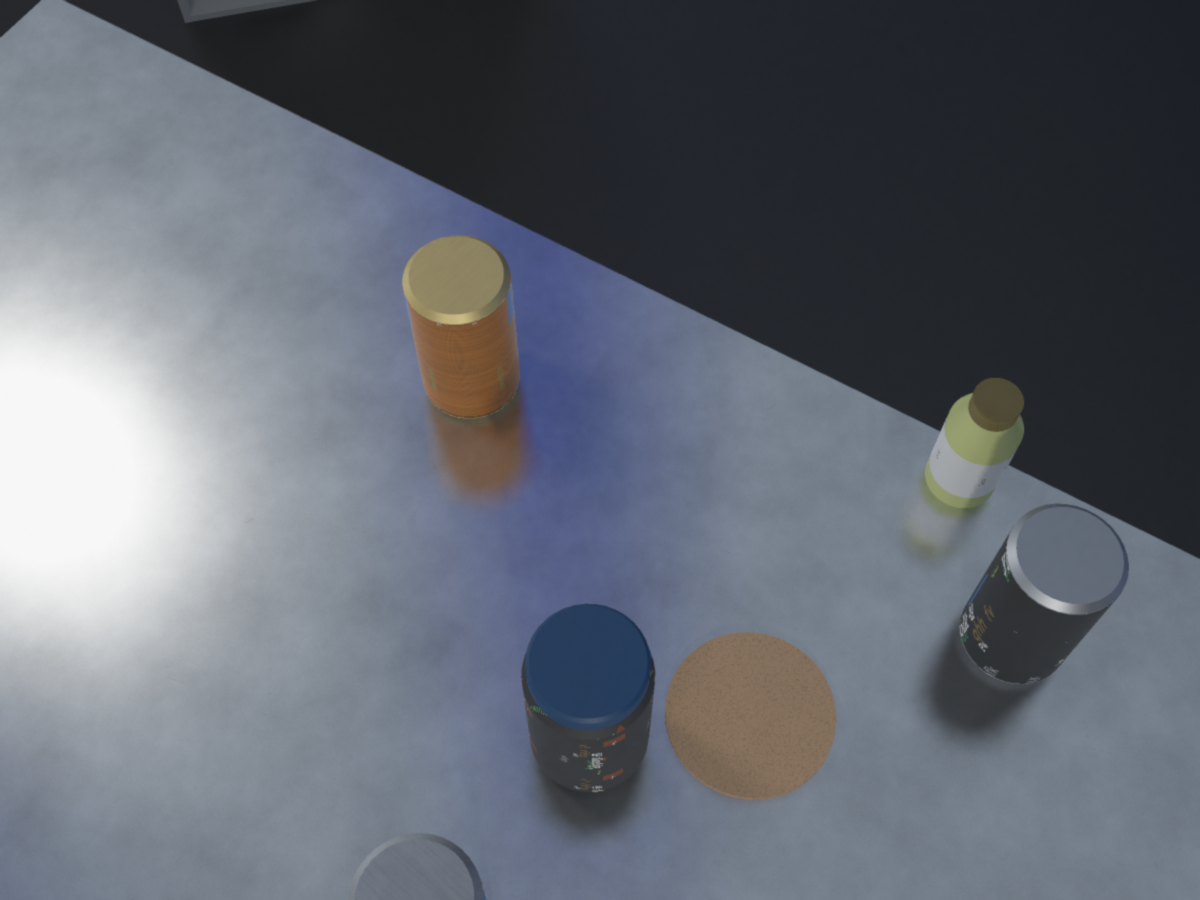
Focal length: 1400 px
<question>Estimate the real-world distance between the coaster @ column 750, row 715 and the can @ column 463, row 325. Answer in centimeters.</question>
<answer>29.1</answer>
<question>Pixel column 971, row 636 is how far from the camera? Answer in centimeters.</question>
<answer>84.3</answer>
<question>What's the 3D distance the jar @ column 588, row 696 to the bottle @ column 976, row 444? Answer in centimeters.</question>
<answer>29.8</answer>
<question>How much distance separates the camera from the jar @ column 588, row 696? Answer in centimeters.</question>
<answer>71.4</answer>
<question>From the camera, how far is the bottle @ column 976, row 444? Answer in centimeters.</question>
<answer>84.6</answer>
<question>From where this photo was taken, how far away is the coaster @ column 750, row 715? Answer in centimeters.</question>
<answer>83.9</answer>
